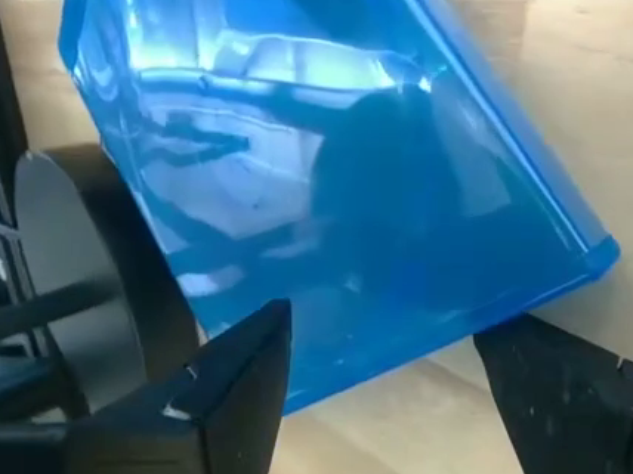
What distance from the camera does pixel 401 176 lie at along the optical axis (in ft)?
0.318

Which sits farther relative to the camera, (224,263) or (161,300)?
(161,300)

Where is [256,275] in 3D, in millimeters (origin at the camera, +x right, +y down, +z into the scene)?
(-17, 11, 138)

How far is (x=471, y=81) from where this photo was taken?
3.24 inches

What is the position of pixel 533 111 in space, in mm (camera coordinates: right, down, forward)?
(37, -22, 80)

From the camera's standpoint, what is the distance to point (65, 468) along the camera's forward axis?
0.036 meters

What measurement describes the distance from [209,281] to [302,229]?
0.048 metres

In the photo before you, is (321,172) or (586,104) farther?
(321,172)

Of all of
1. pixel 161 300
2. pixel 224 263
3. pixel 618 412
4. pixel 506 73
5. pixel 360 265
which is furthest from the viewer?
pixel 161 300

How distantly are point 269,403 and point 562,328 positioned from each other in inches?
2.15

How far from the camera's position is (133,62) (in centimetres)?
15.1

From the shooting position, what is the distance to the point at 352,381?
118mm

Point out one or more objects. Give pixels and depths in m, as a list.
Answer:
- bright blue jewel case [311, 186]: 0.116 m

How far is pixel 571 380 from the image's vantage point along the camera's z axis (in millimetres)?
67

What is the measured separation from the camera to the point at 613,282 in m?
0.076

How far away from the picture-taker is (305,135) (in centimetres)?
11.3

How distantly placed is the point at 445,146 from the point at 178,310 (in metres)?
0.149
